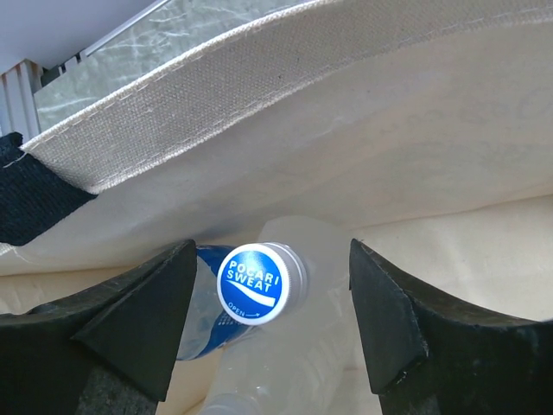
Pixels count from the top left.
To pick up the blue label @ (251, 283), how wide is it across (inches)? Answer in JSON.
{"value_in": 0.9}

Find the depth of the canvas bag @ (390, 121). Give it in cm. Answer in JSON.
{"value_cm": 12.7}

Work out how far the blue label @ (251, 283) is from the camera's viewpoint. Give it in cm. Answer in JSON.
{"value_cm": 12.2}

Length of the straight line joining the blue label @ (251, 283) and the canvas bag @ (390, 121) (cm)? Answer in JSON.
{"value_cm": 7.9}

